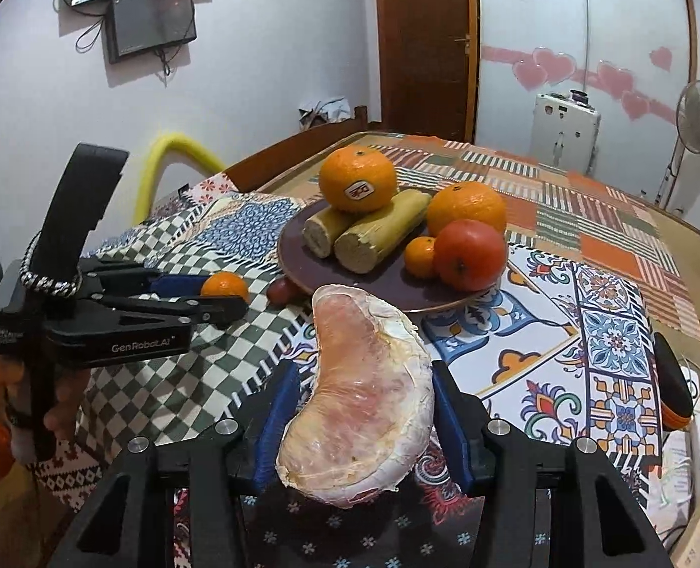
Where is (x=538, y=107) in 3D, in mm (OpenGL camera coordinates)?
(978, 942, -1204)

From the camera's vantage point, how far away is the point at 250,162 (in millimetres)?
812

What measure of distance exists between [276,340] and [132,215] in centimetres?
123.9

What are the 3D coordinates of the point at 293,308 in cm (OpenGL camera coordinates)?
(-4.2, -1.8, -22.9)

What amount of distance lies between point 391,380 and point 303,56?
2159 millimetres

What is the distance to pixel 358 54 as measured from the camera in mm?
2105

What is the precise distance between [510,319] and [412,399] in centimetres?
15.1

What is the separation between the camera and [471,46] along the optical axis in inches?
54.34

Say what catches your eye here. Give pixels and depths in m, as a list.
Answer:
- peeled pomelo wedge [364, 402]: 0.094 m

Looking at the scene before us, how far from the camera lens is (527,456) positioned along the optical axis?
2.30 inches

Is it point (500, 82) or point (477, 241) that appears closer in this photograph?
point (477, 241)

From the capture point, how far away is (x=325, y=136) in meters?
1.097

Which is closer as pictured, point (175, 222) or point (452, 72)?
point (175, 222)

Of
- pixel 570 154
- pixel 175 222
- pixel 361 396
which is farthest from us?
pixel 570 154

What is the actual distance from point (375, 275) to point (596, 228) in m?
0.780

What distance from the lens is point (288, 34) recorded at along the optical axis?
140.8 centimetres

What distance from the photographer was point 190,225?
1.251 feet

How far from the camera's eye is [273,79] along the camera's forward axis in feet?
4.849
